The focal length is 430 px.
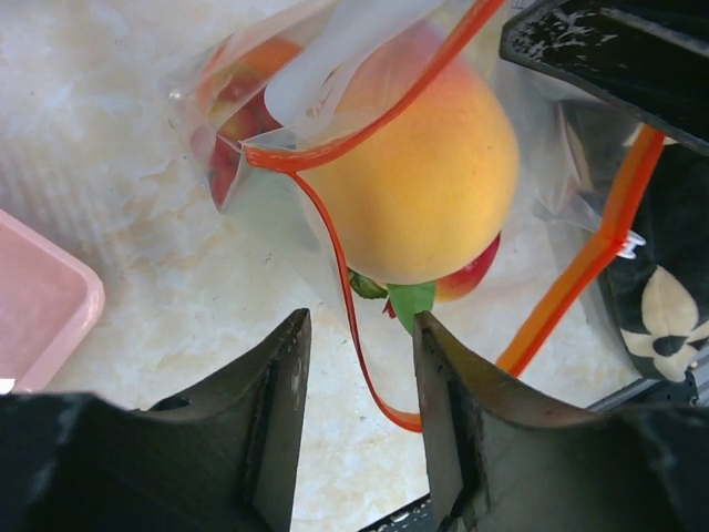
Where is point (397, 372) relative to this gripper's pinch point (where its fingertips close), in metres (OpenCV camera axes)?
(0.030, 0.069, 0.212)

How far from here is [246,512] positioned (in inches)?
2.83

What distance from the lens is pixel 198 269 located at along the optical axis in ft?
0.999

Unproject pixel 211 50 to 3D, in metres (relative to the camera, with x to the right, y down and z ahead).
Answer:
(-0.108, -0.157, 0.311)

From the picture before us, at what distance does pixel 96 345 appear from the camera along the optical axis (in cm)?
27.9

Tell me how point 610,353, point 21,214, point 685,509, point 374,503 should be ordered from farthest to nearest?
1. point 610,353
2. point 374,503
3. point 21,214
4. point 685,509

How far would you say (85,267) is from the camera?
0.208 meters

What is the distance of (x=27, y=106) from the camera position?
0.880 ft

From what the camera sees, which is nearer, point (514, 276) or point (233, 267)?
point (233, 267)

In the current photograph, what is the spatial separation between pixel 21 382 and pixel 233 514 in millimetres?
188

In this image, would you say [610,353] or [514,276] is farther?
[610,353]

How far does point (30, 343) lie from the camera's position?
0.870 ft

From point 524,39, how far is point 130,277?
26.7cm

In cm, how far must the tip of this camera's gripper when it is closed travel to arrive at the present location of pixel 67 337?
15.0

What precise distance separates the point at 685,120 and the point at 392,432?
0.996ft

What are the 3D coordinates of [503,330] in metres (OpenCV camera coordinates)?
(0.134, 0.060, 0.404)

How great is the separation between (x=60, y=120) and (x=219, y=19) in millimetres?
131

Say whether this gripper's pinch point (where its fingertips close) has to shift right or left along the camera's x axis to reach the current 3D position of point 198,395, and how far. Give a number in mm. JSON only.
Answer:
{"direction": "left", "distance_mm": 31}

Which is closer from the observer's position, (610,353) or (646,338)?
(646,338)

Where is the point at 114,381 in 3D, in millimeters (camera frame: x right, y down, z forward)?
(-162, 76, 283)

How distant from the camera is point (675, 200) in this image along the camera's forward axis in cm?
35.5

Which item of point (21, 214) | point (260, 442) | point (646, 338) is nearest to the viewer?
point (260, 442)

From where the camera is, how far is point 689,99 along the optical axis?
12.4 cm

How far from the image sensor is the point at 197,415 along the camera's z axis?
0.066m

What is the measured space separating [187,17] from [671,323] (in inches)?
18.63

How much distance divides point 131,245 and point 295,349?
0.224 meters

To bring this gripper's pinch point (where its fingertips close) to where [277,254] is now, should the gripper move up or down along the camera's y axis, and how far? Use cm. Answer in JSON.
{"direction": "up", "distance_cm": 2.8}
